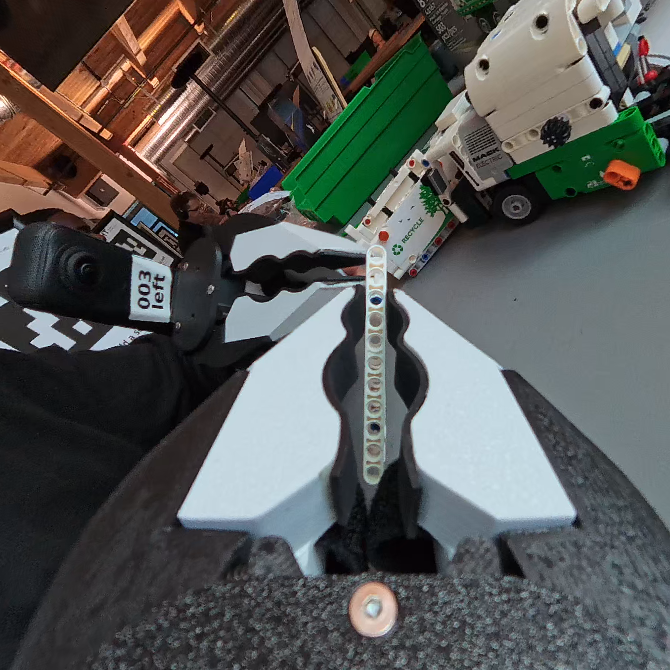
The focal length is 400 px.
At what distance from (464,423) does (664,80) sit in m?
0.218

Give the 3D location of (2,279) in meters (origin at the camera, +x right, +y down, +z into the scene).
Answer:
(-0.454, -0.077, 0.616)

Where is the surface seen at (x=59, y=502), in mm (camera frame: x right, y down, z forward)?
(-183, 114, 296)

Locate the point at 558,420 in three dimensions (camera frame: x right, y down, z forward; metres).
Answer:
(0.046, 0.018, 0.077)

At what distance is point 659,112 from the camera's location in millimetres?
175

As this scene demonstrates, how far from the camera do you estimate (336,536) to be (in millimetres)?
180

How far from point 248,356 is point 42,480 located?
19.8 centimetres

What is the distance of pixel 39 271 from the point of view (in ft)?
0.682

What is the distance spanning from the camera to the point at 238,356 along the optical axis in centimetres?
22.5

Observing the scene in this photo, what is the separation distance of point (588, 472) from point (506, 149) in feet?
0.650

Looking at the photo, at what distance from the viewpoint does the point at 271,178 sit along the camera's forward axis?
2.893 meters

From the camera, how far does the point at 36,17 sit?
10.800 feet

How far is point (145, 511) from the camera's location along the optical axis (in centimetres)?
6.9

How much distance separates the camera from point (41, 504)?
28.9 centimetres

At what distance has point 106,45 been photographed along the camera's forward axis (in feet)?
16.509

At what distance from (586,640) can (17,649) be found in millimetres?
276
